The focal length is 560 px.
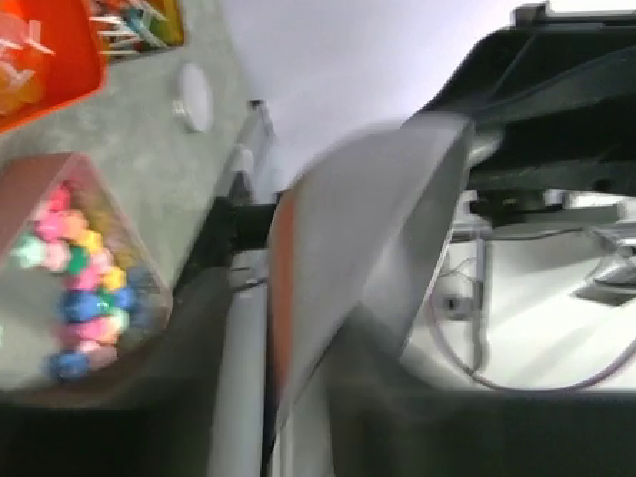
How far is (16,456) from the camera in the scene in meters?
0.041

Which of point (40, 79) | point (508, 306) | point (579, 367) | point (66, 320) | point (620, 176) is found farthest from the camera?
point (579, 367)

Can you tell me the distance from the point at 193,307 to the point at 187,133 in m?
0.585

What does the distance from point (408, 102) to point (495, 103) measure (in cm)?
73.0

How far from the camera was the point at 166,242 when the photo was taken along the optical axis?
0.594 m

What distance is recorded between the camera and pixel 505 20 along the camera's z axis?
0.830 metres

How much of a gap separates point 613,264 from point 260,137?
64.0 centimetres

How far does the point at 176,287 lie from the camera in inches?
24.08

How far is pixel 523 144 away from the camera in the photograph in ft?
0.815

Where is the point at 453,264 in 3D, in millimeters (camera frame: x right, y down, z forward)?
(241, 46, 1011)

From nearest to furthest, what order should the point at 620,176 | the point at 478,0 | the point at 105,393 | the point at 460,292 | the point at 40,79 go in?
the point at 105,393 < the point at 620,176 < the point at 40,79 < the point at 478,0 < the point at 460,292

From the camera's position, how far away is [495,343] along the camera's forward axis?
121.9cm

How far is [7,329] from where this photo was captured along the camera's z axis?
1.192 ft

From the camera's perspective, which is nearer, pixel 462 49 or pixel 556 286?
pixel 462 49

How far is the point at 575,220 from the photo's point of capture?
0.561 meters

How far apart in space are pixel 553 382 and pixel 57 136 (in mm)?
1178

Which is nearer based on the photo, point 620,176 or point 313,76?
point 620,176

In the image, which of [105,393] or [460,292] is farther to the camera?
[460,292]

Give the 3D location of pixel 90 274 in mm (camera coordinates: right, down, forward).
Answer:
(-179, 29, 433)

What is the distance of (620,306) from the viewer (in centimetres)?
100.5

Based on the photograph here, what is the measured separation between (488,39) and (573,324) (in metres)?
1.025

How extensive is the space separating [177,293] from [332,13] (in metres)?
0.500

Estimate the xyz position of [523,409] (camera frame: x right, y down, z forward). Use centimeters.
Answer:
(1.2, 1.0, 3.4)
